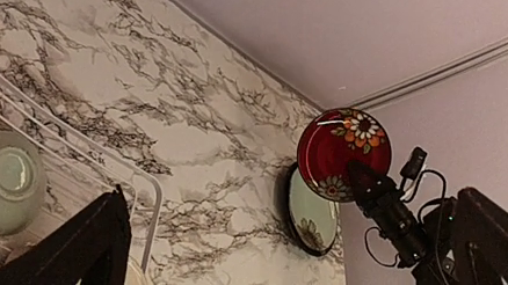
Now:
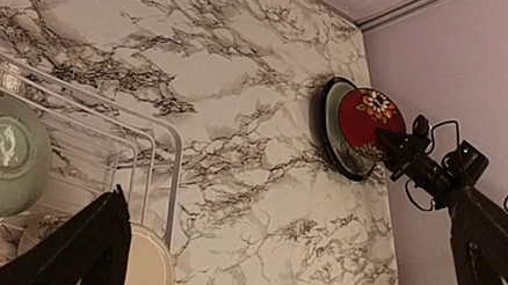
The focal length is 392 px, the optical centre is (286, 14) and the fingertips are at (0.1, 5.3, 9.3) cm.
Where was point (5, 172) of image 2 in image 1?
[9, 194]
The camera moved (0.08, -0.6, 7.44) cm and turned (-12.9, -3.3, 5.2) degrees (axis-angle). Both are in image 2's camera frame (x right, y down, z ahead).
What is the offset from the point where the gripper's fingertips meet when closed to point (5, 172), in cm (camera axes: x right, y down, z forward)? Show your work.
In image 1: (9, 194)
Lens distortion: large, but it mostly cancels out here
Corrected for the turn = (9, 194) rotated by (12.9, 3.3, -5.2) degrees = (72, 112)
Parallax in x = 72 - 5 = 67 px
Pixels from centre = 72 - 286 = -214 px
Depth = (focal length * move right - pixels from centre * move ahead) / parallax = (392 * 0.08 - (-214) * 7.44) / 67 = (31.36 - (-1592.16)) / 67 = 1623.52 / 67 = 24.2 cm
Right of the camera ≈ -22.6 cm
Down from the camera ≈ 12.7 cm
From the fingertips = (right, down, depth) - fingertips = (-22.6, 12.7, 24.2) - (0.1, 5.3, 9.3) = (-22.7, 7.4, 14.9) cm
Would closing now pinch that exact spot? no
